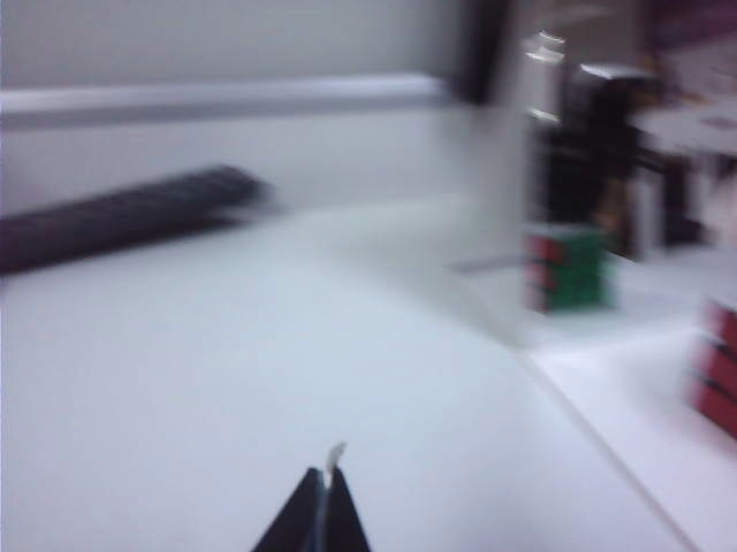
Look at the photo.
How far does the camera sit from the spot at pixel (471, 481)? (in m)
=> 0.24 m
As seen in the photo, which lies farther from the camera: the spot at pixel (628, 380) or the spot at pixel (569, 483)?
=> the spot at pixel (628, 380)
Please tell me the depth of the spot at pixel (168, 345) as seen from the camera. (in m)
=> 0.32 m
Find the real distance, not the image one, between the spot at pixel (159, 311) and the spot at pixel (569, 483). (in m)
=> 0.27 m
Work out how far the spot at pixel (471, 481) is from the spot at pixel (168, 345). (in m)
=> 0.20 m
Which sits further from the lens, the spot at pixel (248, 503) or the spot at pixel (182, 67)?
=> the spot at pixel (182, 67)
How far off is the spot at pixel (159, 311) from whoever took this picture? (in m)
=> 0.35 m
